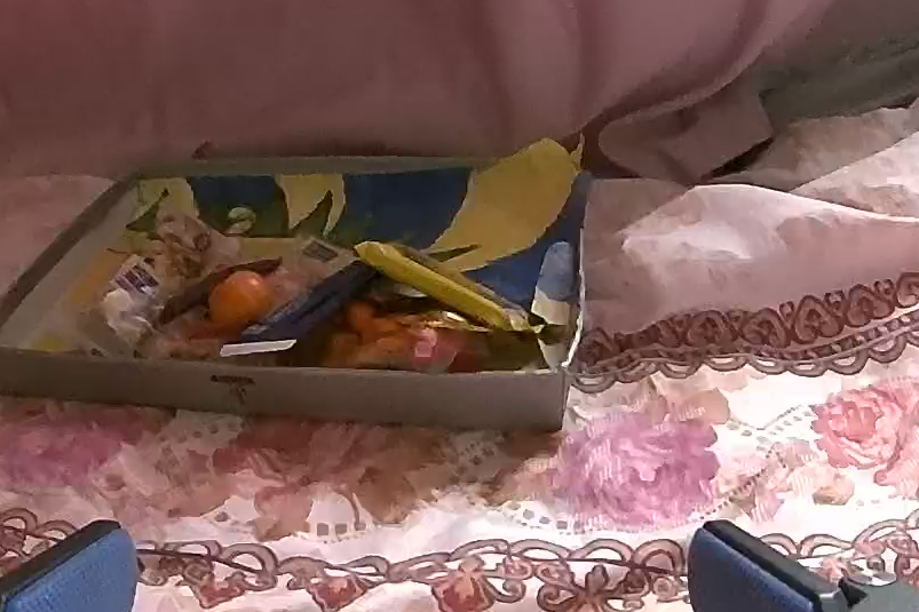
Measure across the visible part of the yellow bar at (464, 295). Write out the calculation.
Real size ≈ 10.6 cm
Edge pixels: (361, 243), (534, 331)
Size in the image = √((534 − 361)² + (331 − 243)²) = 194 px
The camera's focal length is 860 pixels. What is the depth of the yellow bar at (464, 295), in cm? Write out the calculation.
Depth = focal length × real size / size in the image = 860 × 10.6 / 194 = 47.0 cm
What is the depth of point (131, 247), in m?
0.617
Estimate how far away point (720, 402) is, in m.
0.411
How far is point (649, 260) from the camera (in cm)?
46.2
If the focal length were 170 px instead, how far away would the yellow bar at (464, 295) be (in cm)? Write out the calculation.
Depth = focal length × real size / size in the image = 170 × 10.6 / 194 = 9.3 cm
